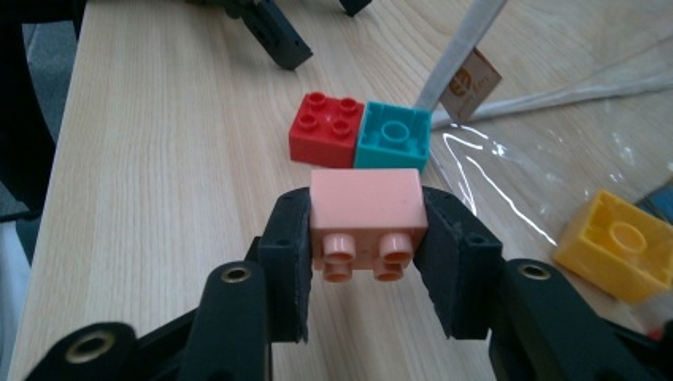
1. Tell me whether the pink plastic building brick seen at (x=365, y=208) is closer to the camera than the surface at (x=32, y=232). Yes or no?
yes
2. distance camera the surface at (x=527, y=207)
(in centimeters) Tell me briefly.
Looking through the camera, the surface at (x=527, y=207) is about 16.6 cm away.
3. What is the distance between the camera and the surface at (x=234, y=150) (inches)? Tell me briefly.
From the lens, the surface at (x=234, y=150) is about 7.0 in away.
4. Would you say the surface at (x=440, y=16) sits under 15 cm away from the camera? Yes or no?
no
